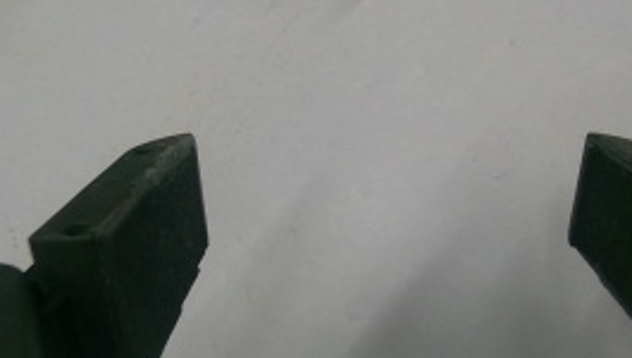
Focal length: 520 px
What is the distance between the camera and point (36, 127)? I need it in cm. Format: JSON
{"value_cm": 22.3}

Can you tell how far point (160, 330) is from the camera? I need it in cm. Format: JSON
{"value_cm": 8.8}

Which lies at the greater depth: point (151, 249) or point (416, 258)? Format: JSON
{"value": "point (416, 258)"}

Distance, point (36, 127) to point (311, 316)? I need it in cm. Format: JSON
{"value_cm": 15.7}

